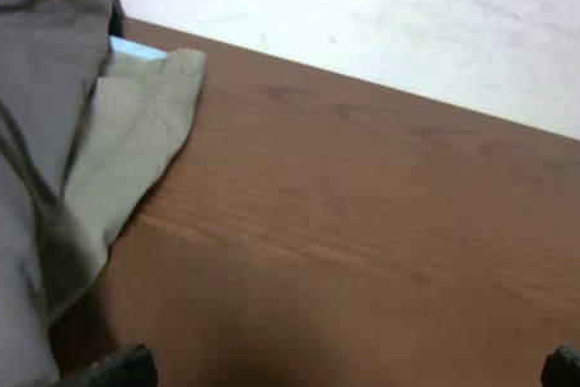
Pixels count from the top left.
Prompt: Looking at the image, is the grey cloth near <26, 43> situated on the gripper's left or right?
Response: left

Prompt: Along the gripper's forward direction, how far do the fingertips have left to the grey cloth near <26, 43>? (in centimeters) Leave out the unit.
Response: 25.7

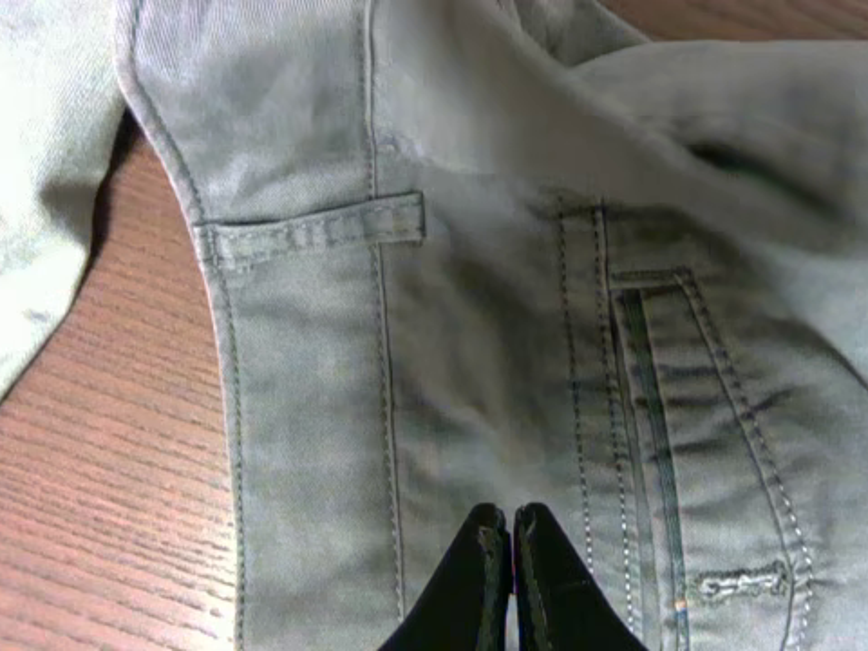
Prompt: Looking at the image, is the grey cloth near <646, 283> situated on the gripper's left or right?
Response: right

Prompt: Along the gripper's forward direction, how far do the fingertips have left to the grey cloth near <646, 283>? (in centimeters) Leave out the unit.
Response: 5.4

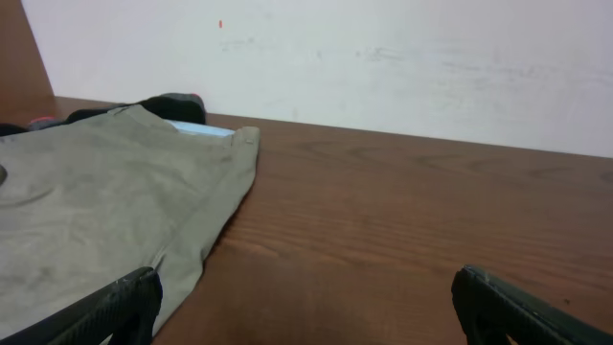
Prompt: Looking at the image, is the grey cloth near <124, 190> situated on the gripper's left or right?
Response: left

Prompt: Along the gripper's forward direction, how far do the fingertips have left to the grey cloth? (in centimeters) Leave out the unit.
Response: 20.8

